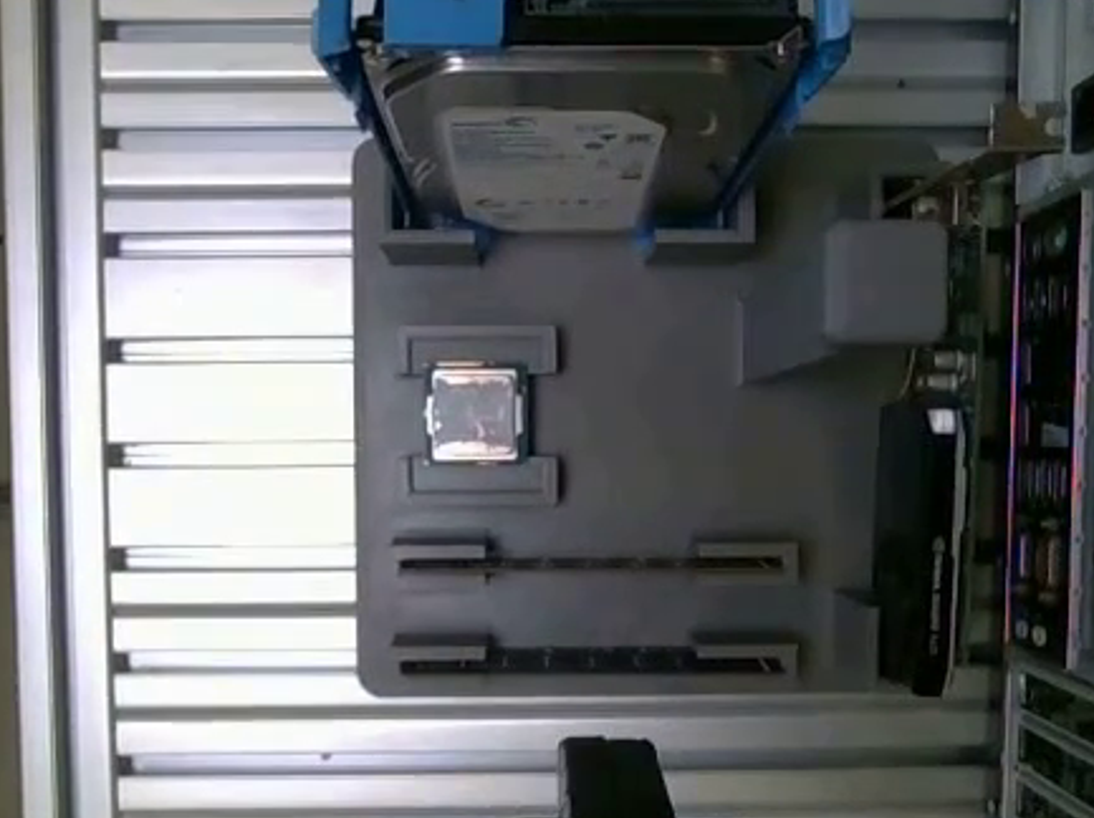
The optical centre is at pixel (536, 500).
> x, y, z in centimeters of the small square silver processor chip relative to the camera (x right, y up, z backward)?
(-2.2, 3.5, -35.6)
